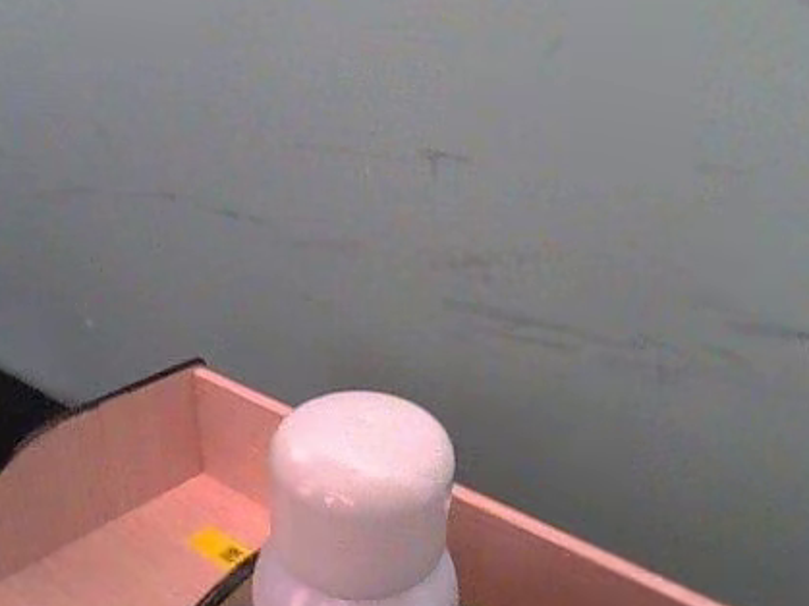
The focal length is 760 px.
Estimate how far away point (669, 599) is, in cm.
20.5
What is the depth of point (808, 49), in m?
0.211
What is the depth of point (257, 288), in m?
0.401
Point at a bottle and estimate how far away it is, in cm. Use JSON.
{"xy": [354, 574], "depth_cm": 12.8}
